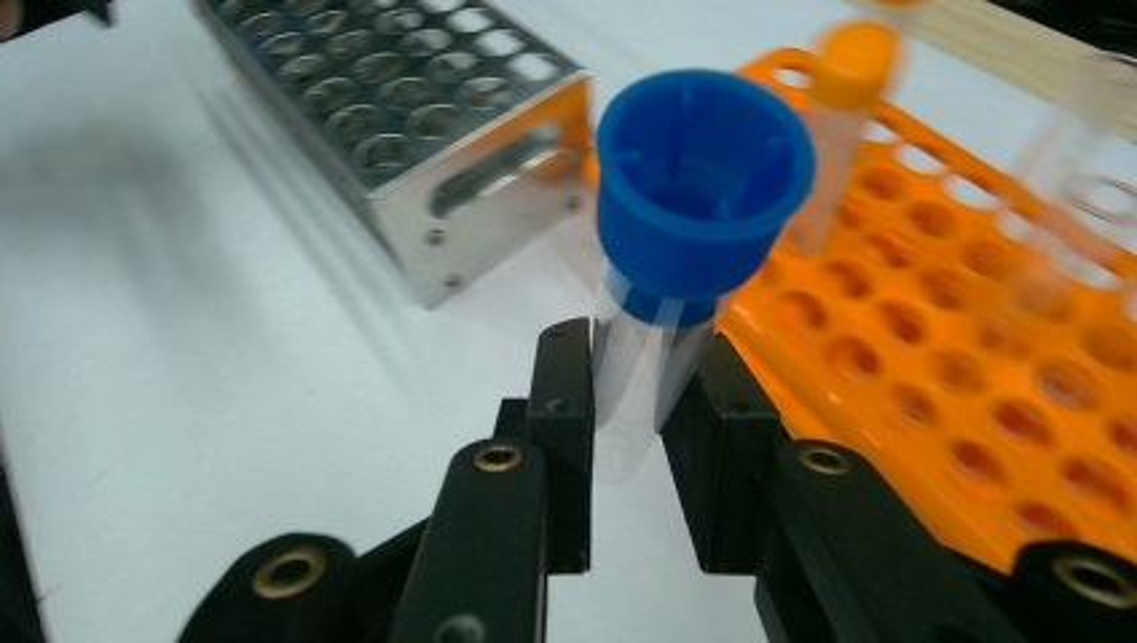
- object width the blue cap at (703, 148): 1.9 cm
